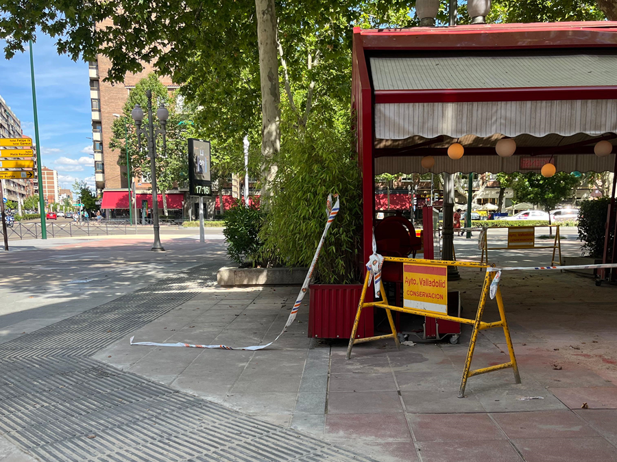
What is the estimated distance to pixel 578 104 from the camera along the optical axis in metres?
5.04

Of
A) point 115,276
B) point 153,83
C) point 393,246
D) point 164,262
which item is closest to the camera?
point 393,246

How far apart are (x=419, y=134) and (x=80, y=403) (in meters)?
4.27

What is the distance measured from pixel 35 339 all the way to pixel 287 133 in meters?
4.36

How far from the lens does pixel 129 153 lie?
157 ft

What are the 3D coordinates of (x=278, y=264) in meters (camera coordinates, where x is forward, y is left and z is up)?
(10.69, 0.67, -0.76)

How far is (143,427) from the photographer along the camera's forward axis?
370 cm

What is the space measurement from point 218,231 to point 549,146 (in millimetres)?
27291

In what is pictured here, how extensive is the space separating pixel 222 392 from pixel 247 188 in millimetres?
45579

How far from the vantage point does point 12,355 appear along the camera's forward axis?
18.6 feet

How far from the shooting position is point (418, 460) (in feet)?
10.0

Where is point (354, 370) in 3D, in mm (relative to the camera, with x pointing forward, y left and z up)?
(4820, -473, -1425)

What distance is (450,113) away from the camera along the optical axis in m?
5.14

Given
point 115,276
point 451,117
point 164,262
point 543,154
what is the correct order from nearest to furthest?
point 451,117 < point 543,154 < point 115,276 < point 164,262

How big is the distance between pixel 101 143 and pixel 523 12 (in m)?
64.8

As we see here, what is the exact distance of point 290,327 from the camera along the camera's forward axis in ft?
22.0

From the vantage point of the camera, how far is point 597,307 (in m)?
7.36

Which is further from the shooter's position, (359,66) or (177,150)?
(177,150)

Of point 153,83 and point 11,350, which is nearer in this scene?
point 11,350

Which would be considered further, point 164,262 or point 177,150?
point 177,150

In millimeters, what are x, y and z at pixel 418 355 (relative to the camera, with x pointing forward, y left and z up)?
(5249, -1224, -1386)

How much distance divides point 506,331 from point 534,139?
6164 mm

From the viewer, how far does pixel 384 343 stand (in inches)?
226
